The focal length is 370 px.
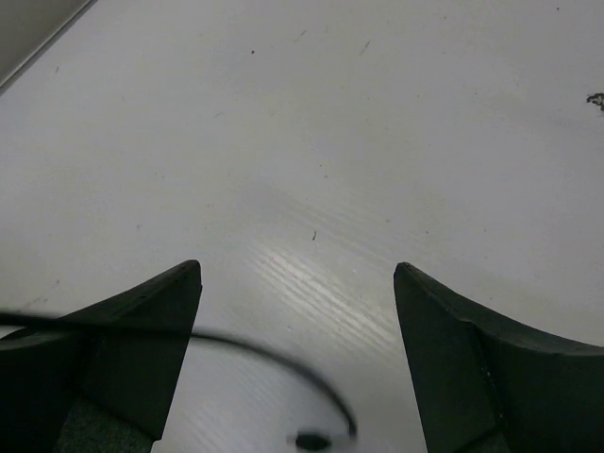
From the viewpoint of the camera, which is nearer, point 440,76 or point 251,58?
point 440,76

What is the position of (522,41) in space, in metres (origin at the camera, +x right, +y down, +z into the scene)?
(0.154, -0.133, 0.266)

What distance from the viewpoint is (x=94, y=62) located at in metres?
0.399

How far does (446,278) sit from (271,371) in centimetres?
11.3

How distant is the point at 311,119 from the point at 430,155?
0.311ft

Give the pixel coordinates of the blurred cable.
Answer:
[255,346]

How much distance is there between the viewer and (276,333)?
22.1cm

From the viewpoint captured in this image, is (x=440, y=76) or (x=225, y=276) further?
(x=440, y=76)

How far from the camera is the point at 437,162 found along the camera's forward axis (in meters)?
0.242

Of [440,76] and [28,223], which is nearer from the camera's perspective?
[440,76]

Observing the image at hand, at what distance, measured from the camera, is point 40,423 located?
0.065 meters

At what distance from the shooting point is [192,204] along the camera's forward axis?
0.917ft

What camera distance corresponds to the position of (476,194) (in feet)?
0.740

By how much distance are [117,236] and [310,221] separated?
15.4cm

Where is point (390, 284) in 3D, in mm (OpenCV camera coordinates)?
(46, 35, 216)

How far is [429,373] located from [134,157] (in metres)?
0.299

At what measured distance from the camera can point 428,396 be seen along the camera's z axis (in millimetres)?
108

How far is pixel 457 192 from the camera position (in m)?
0.229
